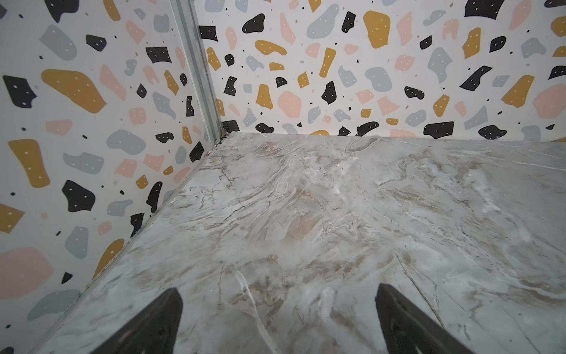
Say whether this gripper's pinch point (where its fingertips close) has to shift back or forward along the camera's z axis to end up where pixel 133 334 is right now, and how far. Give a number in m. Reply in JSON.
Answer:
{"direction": "back", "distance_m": 0.027}

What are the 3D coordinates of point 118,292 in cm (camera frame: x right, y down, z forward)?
(-17.5, 10.7, 21.6)

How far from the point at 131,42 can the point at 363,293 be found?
0.46m

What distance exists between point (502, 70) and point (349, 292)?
0.48 m

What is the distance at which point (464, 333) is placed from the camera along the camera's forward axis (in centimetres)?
16.6

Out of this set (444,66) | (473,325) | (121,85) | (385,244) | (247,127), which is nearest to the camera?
(473,325)

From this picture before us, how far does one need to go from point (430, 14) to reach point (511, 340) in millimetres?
437

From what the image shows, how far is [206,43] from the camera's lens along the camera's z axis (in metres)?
0.43

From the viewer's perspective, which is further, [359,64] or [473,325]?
[359,64]

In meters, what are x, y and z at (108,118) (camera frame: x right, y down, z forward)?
(-0.247, -0.092, 0.287)

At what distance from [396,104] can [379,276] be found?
367mm

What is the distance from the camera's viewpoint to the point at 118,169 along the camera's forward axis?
0.30 m

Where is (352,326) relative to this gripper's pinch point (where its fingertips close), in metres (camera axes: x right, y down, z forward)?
(0.066, 0.065, 0.082)

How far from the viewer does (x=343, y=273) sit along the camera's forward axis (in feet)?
0.70

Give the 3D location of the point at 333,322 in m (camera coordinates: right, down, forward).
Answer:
(0.049, 0.115, 0.179)

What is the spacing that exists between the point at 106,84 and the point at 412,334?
0.40m

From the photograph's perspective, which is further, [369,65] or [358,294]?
[369,65]

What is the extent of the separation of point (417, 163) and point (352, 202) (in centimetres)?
16.4

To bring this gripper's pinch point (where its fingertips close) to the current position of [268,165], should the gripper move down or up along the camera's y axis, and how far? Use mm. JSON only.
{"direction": "up", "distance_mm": 87}

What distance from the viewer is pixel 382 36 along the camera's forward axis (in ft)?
1.21

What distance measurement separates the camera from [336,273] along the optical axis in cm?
21.4

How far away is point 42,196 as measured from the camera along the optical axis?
8.87 inches

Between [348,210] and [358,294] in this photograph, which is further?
[348,210]

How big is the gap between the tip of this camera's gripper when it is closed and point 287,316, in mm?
112

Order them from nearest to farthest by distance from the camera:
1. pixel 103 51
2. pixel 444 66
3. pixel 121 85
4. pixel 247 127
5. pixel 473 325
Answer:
1. pixel 473 325
2. pixel 103 51
3. pixel 121 85
4. pixel 444 66
5. pixel 247 127

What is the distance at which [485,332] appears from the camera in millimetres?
166

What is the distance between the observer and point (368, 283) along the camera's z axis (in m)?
0.20
